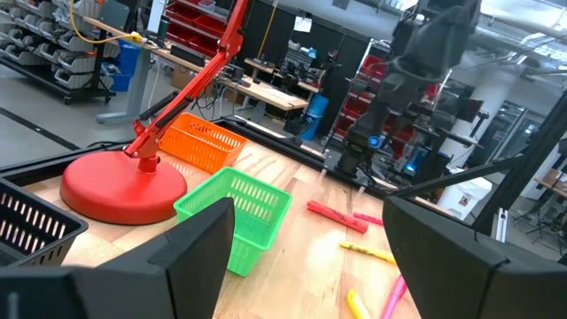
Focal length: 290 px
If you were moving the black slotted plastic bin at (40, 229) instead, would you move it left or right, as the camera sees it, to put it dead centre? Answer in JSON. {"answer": "right"}
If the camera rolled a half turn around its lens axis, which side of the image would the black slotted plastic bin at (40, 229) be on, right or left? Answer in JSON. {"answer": "right"}
